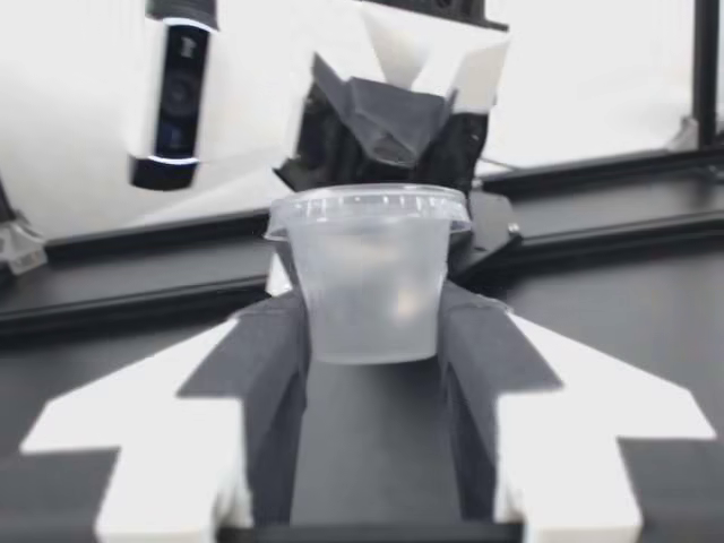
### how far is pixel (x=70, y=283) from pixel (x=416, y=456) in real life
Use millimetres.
464 millimetres.

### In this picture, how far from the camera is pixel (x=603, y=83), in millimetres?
814 millimetres.

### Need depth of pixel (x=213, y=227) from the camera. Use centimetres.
77.3 centimetres.

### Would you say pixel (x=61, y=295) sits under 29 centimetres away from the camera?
No.

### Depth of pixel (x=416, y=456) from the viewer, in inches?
16.1 inches.

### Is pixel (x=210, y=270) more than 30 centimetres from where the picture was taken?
Yes.

